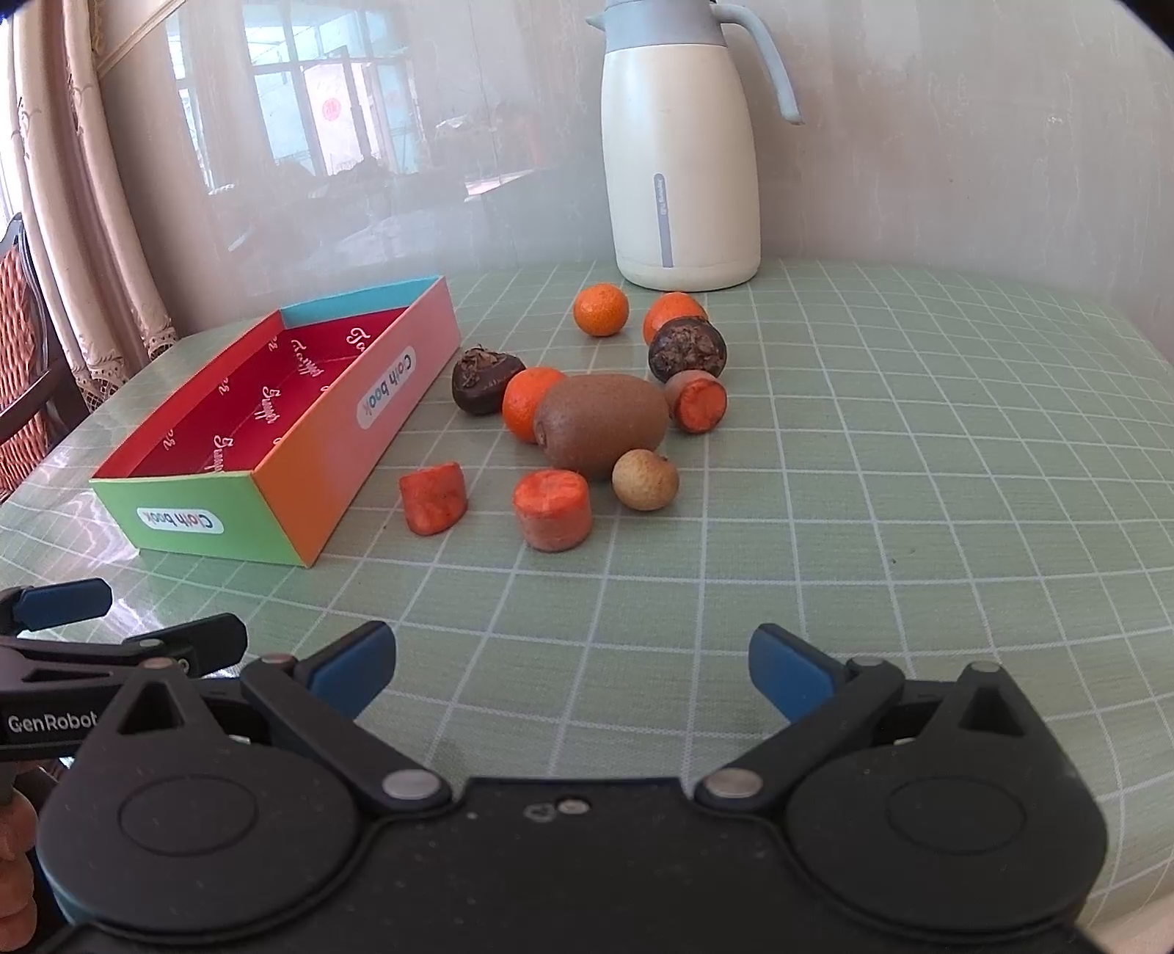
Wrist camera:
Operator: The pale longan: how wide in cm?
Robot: The real width of the pale longan is roughly 2.8 cm.
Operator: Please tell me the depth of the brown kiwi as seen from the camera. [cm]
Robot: The camera's distance to the brown kiwi comes out to 23.0 cm.
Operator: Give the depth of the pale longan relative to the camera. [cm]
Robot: The z-distance from the camera to the pale longan is 22.0 cm.
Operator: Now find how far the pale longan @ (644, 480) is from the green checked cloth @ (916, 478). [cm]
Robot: The green checked cloth and the pale longan sit about 13.4 cm from each other.
